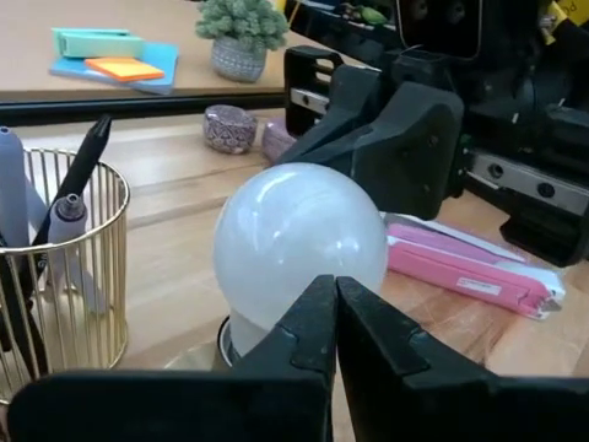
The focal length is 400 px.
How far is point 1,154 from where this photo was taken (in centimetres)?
13.6

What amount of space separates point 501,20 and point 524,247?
95 mm

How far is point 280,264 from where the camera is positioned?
0.12 meters

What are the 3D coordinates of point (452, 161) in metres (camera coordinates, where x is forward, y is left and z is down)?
(0.167, -0.066, -0.025)

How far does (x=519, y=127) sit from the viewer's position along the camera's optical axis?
15.9 centimetres

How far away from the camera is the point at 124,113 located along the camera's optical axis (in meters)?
0.47

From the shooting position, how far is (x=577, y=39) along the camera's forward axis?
18.3cm

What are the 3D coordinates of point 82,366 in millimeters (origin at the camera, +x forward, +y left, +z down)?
(194, 106, 73)

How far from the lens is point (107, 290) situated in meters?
0.18

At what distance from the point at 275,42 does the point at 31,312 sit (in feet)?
1.91

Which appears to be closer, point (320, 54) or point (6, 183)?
point (6, 183)

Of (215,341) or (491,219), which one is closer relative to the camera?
(215,341)

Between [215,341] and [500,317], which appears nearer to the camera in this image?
[215,341]

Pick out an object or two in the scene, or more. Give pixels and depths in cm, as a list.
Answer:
- globe (301, 240): 11.9 cm

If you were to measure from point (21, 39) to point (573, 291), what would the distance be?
0.79 m

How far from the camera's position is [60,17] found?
2.351 feet

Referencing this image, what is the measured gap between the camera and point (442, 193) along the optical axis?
0.17 m
